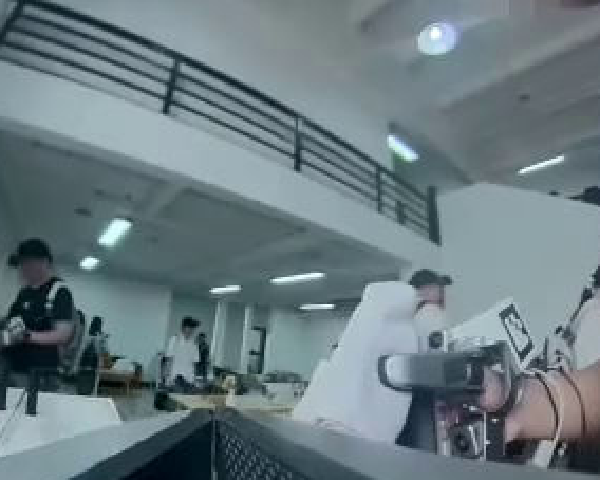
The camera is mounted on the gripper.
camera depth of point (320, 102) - 4.19 m
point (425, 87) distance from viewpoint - 5.33 m
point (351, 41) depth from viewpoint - 4.62 m
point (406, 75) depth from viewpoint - 5.17 m
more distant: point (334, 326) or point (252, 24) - point (334, 326)
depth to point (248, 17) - 3.62 m
